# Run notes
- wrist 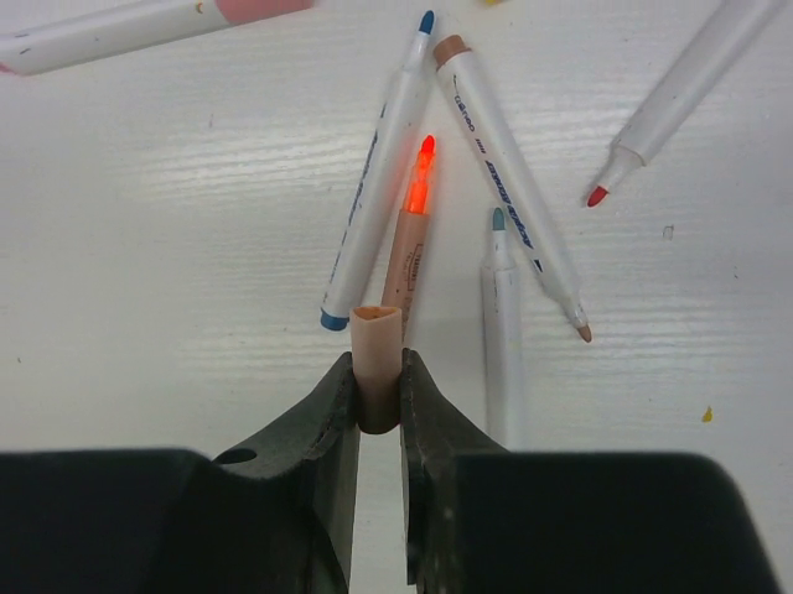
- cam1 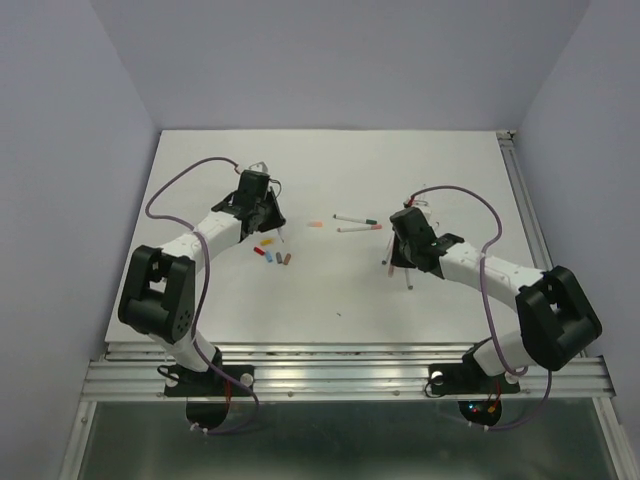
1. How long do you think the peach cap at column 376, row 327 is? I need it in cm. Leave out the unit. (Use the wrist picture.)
3.3
